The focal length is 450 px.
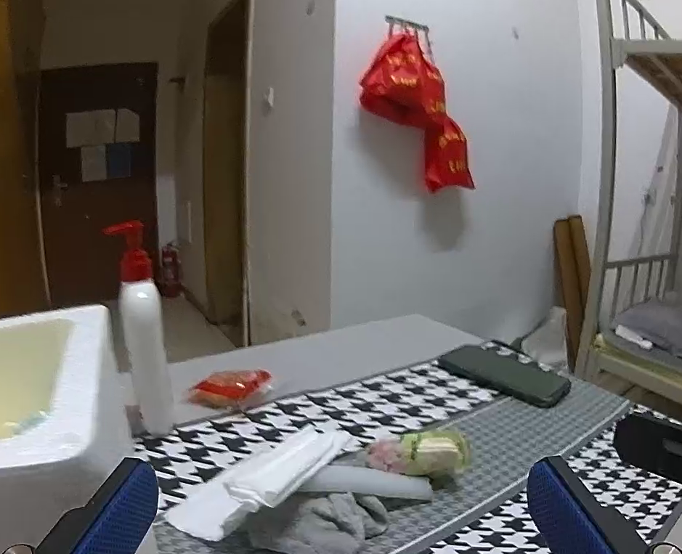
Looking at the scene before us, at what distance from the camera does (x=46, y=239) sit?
314.7cm

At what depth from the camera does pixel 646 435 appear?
0.12 m

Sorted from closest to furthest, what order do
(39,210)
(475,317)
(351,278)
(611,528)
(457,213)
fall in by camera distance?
(611,528), (351,278), (457,213), (475,317), (39,210)

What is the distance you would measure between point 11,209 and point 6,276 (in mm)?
491

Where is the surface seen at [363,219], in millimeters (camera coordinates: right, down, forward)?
(79, -202, 1563)

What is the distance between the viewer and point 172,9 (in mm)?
3272

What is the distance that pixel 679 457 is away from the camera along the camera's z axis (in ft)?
0.34

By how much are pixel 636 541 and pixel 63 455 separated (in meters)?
0.15

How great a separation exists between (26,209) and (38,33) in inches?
57.37

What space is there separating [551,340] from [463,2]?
164.9 centimetres

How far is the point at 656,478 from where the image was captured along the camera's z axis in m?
0.30

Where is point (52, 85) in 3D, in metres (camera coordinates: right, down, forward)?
(-2.360, -1.672, 2.908)

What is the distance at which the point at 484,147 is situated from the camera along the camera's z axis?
1807 mm

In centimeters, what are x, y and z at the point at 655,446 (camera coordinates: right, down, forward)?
(10.7, 5.4, 11.6)

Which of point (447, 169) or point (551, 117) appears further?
point (551, 117)

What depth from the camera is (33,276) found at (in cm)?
265.6

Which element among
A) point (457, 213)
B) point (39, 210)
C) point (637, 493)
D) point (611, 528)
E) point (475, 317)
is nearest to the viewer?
point (611, 528)

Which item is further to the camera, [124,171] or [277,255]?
[124,171]

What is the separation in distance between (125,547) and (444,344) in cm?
59.2

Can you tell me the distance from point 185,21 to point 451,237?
2987 mm

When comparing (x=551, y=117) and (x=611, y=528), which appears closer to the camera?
(x=611, y=528)

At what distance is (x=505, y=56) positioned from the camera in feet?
5.85

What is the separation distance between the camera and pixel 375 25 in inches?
56.15
